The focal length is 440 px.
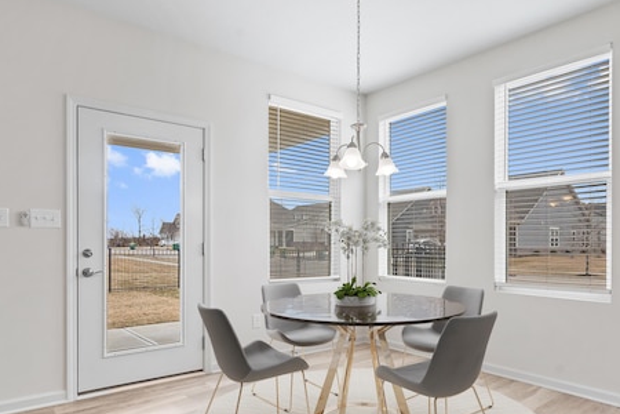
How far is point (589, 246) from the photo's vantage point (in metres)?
3.21

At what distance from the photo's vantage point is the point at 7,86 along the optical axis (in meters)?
3.29

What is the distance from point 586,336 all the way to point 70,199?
4013 mm

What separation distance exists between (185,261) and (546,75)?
344 centimetres

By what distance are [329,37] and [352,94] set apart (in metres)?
1.38

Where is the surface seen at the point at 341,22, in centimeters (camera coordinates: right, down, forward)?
(26, -147, 363)

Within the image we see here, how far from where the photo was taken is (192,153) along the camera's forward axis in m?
4.04

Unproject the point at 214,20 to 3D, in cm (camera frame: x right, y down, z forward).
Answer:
(-74, -147, 367)

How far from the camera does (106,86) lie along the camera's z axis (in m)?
3.67

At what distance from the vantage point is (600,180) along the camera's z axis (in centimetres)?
317

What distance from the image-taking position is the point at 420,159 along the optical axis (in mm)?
4655

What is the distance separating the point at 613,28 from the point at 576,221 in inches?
56.3

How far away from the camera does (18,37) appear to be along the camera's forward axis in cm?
335

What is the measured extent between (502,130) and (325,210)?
6.72 ft

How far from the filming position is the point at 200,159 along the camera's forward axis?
4077 mm

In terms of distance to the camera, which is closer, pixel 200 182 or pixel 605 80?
pixel 605 80

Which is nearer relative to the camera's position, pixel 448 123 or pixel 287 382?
pixel 287 382

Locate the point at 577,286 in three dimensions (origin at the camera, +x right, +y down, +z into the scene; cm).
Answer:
(212, 62, 326)

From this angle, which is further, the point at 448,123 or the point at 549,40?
the point at 448,123

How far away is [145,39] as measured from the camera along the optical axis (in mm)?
3870

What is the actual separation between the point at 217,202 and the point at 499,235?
102 inches
